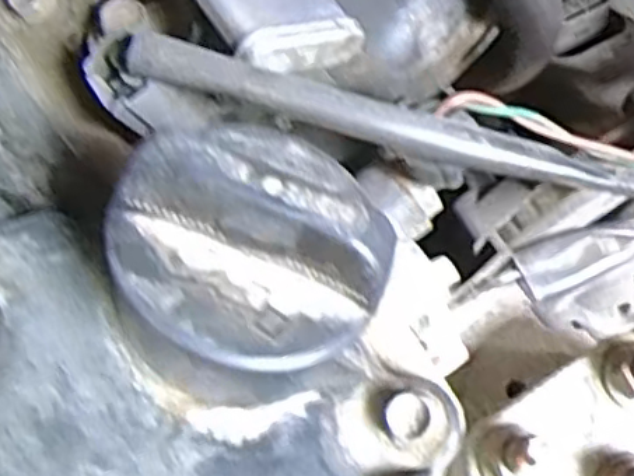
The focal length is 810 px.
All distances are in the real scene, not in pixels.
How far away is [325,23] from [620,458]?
13.7 cm

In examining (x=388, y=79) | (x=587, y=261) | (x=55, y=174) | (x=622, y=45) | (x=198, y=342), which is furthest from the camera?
(x=622, y=45)

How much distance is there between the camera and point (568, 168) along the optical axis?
0.185m

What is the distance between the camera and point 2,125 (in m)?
0.184

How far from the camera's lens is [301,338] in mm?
129

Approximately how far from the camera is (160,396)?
142mm

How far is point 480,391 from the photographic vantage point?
10.23 inches

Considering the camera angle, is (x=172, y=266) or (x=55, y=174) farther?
(x=55, y=174)

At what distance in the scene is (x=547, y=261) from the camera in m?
0.199

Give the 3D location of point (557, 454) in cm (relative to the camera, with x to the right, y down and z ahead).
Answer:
(6.4, 5.7, 21.7)

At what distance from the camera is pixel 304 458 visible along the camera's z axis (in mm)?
150

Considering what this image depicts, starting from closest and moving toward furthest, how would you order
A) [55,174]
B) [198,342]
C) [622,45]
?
[198,342] → [55,174] → [622,45]

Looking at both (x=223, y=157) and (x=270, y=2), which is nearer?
(x=223, y=157)

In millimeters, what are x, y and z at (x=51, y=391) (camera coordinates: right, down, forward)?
(-46, 26, 139)

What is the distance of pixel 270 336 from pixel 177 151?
0.106ft

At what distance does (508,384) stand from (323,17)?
0.430 feet

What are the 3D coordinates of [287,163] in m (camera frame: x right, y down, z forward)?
(-0.005, -0.014, 0.148)

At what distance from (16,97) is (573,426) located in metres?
0.165

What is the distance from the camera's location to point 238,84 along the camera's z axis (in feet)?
0.572

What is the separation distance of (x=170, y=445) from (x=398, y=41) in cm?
12.7

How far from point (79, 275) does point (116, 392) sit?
0.024 m

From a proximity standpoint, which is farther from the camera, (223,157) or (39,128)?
(39,128)

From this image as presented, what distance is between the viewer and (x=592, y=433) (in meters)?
0.220
